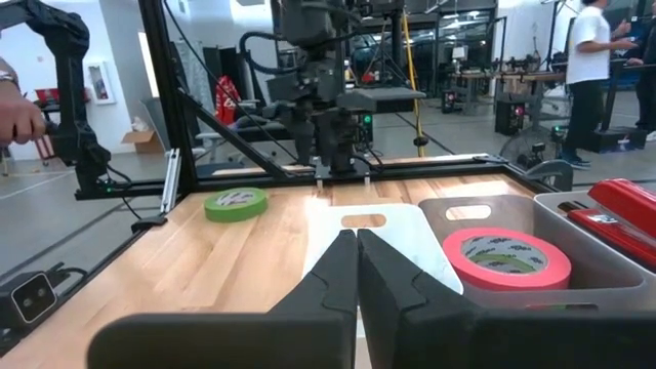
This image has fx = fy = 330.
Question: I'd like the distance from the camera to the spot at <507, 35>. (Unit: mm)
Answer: About 4440 millimetres

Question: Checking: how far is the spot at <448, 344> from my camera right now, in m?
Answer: About 0.044 metres

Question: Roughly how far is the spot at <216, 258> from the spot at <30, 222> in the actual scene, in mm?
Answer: About 3373 millimetres

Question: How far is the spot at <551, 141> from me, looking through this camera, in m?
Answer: About 2.741 metres

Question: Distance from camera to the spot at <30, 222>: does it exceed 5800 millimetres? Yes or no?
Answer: No

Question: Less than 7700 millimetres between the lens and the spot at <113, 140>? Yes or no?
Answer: Yes

